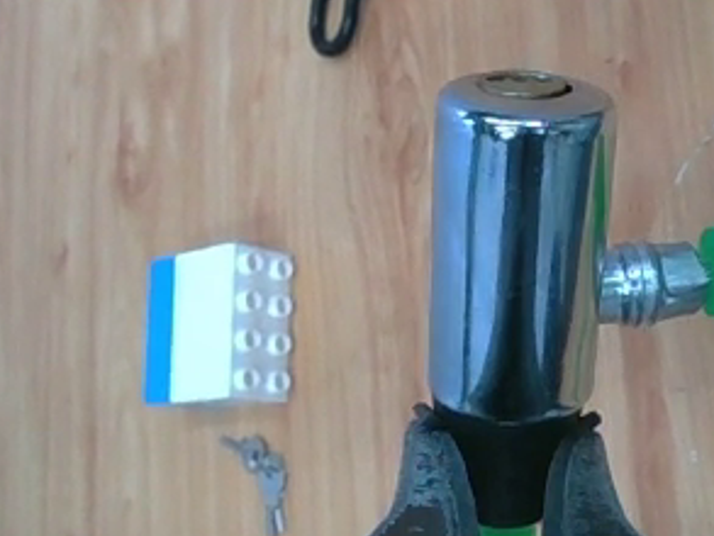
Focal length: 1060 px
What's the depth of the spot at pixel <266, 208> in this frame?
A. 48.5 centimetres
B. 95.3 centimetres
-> A
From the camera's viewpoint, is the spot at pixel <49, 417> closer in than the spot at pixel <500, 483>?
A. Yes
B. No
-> B
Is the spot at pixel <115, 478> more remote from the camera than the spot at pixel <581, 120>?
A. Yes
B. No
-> A
